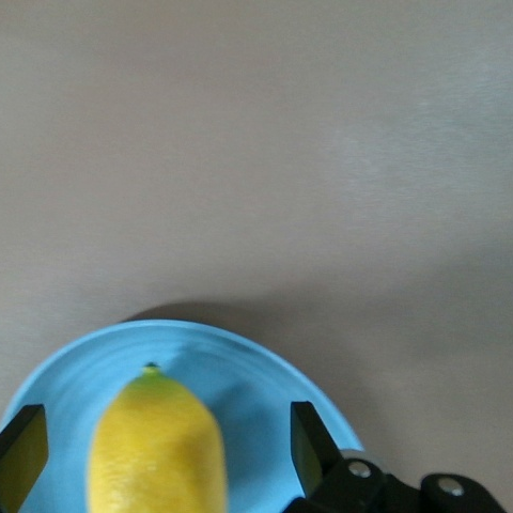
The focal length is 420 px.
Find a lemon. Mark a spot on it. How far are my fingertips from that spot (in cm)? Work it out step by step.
Where the fingertips would meet: pixel (170, 408), depth ≈ 16.4 cm
Lemon: pixel (157, 454), depth ≈ 15.6 cm
Forward = object depth − fingertip depth = 15.6 − 16.4 = -0.8 cm
Right of the fingertips ≈ -0.4 cm
Down from the fingertips ≈ 1.5 cm
Total distance = √(forward² + right² + down²) = √((-0.8)² + (-0.4)² + 1.5²) = 1.7 cm
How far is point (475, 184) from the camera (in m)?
0.180
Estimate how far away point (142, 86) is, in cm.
21.0
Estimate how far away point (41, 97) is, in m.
0.223
